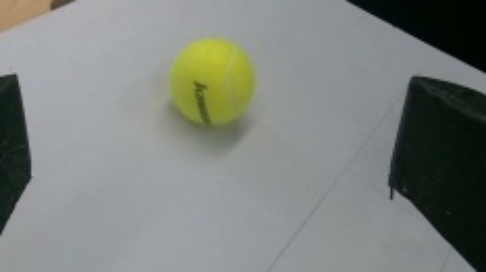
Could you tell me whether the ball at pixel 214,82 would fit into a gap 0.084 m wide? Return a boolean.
True
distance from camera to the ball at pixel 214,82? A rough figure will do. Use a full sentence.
The ball at pixel 214,82 lies at roughly 32 cm from the camera.
